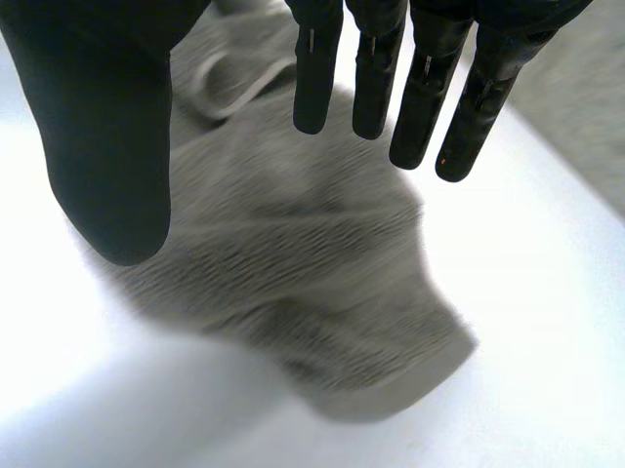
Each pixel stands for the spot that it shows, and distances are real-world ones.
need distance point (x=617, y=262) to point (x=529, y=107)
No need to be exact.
About 11 inches.
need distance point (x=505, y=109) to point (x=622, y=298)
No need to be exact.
About 13 inches.
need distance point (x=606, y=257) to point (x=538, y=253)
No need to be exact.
About 5 inches.
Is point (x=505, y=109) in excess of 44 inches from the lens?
No.
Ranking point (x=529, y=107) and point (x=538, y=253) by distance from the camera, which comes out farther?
Point (x=529, y=107).
